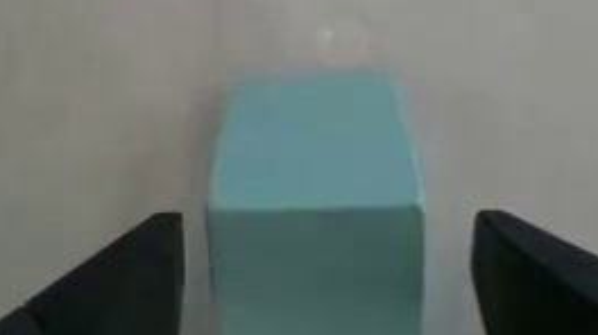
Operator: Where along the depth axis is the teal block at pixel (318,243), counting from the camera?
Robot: 10.3 centimetres
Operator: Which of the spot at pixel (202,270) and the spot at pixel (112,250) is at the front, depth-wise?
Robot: The spot at pixel (112,250)
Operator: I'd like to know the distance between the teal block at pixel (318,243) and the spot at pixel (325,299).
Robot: 0.9 centimetres
